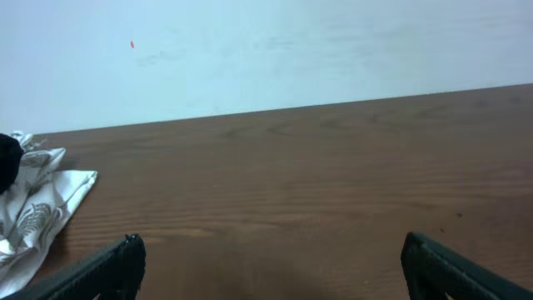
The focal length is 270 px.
The dark garment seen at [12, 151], left or right of the fingertips, and how much (centimeters)? 30 cm to the left
How far forward is the dark garment, measured from the fingertips along where the gripper points (centimeters)? about 21 cm
